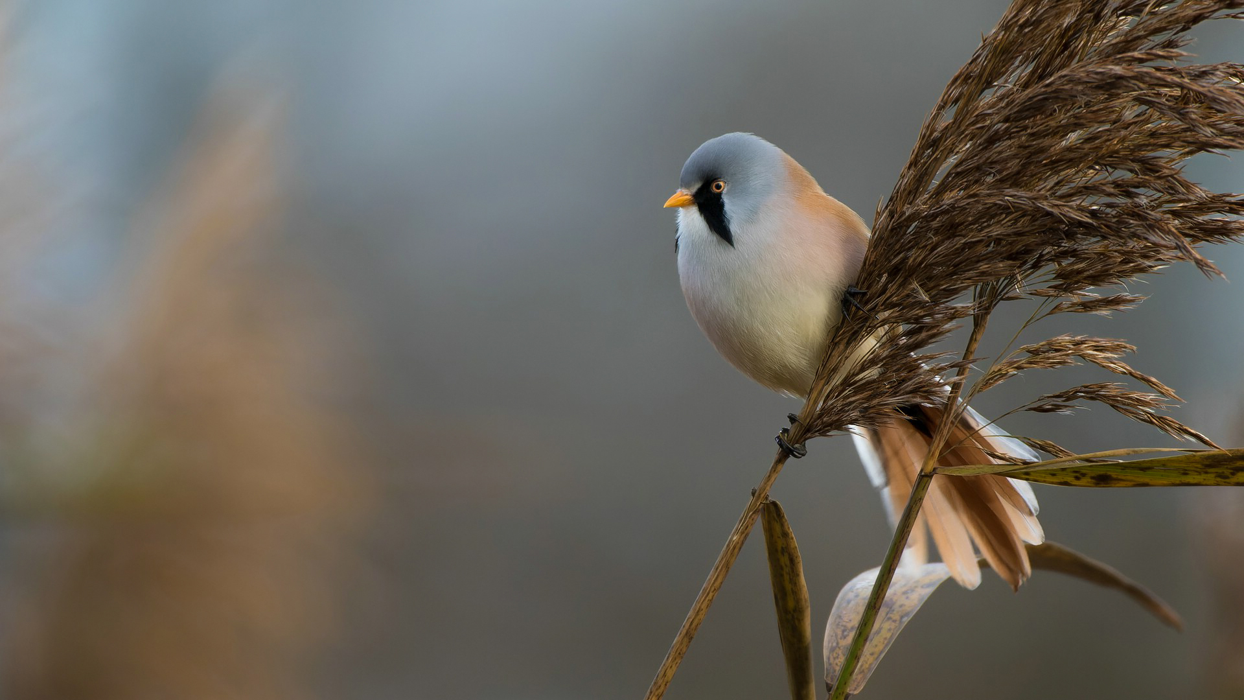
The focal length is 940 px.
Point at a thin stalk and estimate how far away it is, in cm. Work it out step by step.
Location: (908, 511)
Edge pixels: (838, 698), (994, 290)
Span in pixels = √((994 - 838)² + (698 - 290)²) = 437 px
Physical span ≈ 10.0 cm
Depth = focal length · physical span / span in pixels = 940 · 10.0 / 437 = 21.5 cm
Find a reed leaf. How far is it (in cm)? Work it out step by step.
Location: (1099, 577)
Edge pixels: (981, 559), (1181, 619)
Span in pixels = √((1181 - 981)² + (619 - 559)²) = 209 px
Physical span ≈ 5.5 cm
Depth = focal length · physical span / span in pixels = 940 · 5.5 / 209 = 24.7 cm
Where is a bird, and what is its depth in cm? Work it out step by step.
Location: (788, 323)
Edge pixels: (691, 155), (1023, 581)
Span in pixels = √((1023 - 691)² + (581 - 155)²) = 540 px
Physical span ≈ 15.8 cm
Depth = focal length · physical span / span in pixels = 940 · 15.8 / 540 = 27.5 cm
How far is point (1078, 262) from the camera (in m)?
0.223
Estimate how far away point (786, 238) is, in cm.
27.1
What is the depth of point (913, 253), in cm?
23.3
